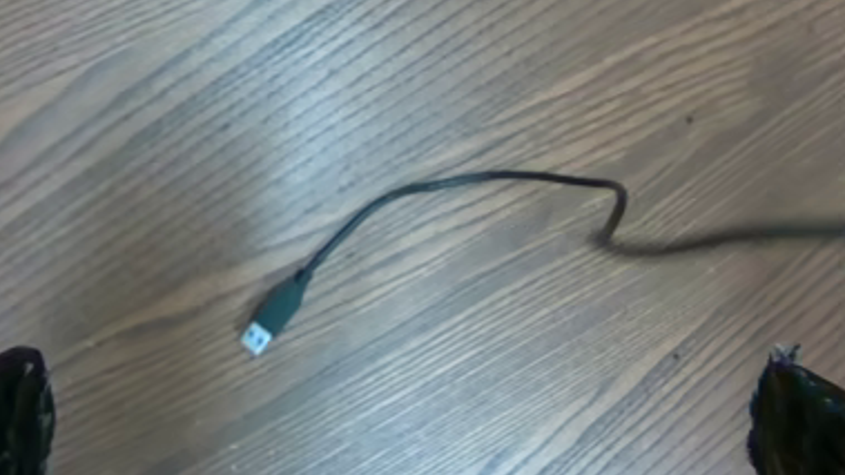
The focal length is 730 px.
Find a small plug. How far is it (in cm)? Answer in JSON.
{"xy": [279, 306], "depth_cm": 37.6}
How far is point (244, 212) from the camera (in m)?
0.376
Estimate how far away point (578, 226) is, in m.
0.415
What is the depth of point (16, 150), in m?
0.354
